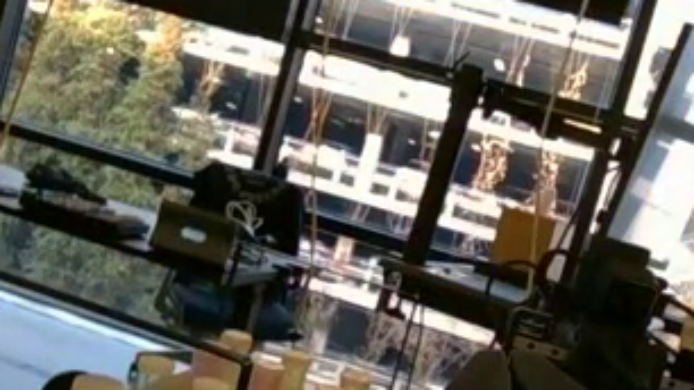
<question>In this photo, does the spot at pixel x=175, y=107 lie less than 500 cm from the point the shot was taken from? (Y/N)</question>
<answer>Y</answer>
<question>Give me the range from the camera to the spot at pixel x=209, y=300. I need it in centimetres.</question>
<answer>About 208.5 cm</answer>
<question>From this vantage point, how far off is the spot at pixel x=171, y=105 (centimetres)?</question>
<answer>About 315.4 cm</answer>
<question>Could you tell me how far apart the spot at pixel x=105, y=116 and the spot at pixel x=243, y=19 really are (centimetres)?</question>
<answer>About 71.9 cm</answer>
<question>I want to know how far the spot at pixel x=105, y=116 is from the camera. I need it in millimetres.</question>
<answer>About 3231 mm</answer>
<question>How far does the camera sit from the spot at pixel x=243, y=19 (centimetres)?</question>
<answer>About 306.6 cm</answer>
